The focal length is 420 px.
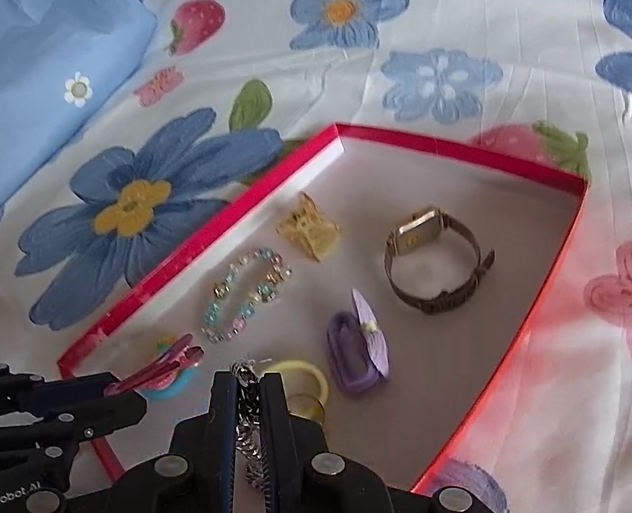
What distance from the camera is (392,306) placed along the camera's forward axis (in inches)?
8.90

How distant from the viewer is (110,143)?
46.3 cm

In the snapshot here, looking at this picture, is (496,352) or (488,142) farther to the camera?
(488,142)

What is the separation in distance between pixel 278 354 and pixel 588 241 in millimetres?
196

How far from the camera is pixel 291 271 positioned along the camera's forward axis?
26.7 cm

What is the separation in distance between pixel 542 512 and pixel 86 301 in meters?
0.329

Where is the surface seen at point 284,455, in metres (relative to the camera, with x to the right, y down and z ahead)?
(-0.005, 0.041, 0.079)

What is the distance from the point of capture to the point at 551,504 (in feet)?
0.422

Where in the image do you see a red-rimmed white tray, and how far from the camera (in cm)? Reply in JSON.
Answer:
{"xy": [482, 317], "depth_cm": 20.2}

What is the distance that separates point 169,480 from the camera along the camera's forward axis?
0.213 ft

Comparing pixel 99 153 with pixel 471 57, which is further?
pixel 99 153

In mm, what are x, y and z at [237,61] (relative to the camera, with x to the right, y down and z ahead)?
(-89, -242, 469)

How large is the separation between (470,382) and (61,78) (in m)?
0.613

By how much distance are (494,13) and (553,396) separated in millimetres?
379

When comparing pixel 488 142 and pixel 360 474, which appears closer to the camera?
pixel 360 474

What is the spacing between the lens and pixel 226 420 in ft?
0.299

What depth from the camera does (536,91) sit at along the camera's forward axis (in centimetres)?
30.4

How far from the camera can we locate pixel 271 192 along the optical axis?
0.315 meters
